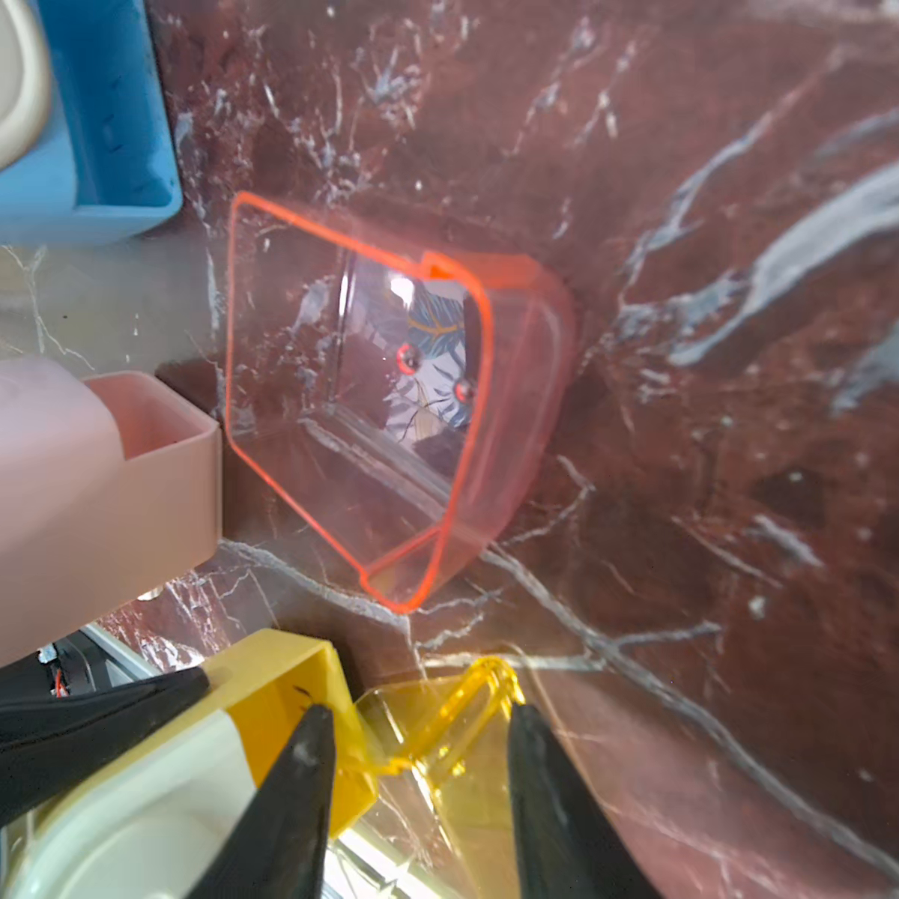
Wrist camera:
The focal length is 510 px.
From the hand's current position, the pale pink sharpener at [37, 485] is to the left.
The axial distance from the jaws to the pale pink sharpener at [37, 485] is 4.4 cm.
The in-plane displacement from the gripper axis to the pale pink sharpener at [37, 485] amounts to 9.5 cm left and 2.3 cm up.
